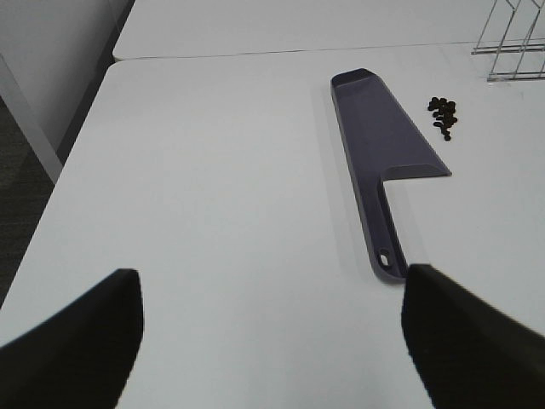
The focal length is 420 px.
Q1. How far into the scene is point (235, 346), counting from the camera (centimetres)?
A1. Around 35.9 cm.

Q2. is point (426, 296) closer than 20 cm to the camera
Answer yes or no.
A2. Yes

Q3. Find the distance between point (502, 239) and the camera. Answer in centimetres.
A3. It's roughly 41.9 cm from the lens.

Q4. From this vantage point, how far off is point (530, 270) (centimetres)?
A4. Somewhere near 39.5 cm.

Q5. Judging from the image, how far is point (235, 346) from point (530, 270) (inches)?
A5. About 11.0 in apart.

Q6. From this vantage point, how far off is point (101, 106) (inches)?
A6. Point (101, 106) sits about 23.7 in away.

